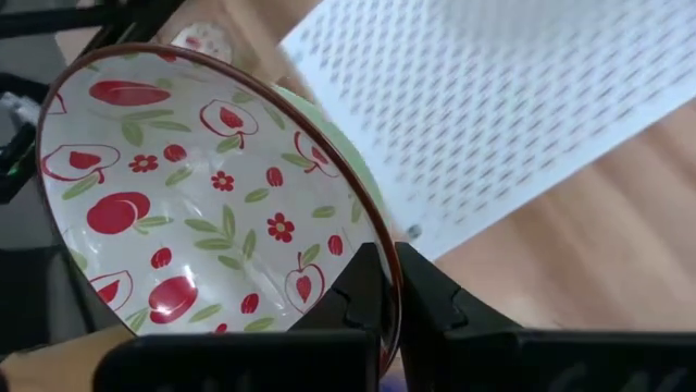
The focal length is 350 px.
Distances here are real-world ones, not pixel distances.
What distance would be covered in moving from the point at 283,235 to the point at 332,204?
2.9 centimetres

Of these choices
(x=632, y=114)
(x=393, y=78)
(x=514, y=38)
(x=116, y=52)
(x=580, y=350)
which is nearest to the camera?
(x=580, y=350)

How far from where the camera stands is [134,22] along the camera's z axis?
55.3cm

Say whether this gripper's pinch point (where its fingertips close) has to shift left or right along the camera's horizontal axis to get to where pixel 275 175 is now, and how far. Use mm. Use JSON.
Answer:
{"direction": "left", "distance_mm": 39}

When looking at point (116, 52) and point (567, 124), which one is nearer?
point (116, 52)

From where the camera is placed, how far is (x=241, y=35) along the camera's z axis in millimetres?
499

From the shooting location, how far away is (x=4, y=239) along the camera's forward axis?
87.25 inches

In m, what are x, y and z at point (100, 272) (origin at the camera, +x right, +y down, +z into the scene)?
(-0.099, 0.030, 0.138)

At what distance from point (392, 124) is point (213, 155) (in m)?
0.153

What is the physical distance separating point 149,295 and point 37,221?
265.7 cm

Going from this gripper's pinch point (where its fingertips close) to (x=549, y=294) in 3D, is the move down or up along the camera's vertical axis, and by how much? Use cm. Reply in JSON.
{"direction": "down", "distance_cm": 7.4}

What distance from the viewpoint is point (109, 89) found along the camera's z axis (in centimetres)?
11.4

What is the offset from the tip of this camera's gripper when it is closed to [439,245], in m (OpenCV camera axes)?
(0.050, 0.014, 0.132)

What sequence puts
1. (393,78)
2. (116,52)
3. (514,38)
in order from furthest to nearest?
(393,78)
(514,38)
(116,52)

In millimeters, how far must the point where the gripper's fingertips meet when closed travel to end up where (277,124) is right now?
56

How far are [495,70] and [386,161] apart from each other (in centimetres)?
9.5

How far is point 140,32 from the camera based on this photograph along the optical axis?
1.864 feet

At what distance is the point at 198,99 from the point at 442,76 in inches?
7.18

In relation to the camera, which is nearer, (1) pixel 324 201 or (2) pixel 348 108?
(1) pixel 324 201

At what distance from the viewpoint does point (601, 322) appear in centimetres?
31.6

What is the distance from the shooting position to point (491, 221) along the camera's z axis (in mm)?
230

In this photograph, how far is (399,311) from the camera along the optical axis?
0.277 ft

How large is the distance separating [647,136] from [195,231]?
373 mm

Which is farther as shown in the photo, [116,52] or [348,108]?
[348,108]

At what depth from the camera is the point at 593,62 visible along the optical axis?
215 mm

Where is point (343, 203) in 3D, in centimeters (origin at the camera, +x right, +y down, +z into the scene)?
(-0.3, 0.2, 12.2)

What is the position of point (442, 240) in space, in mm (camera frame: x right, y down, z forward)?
(62, 29, 241)
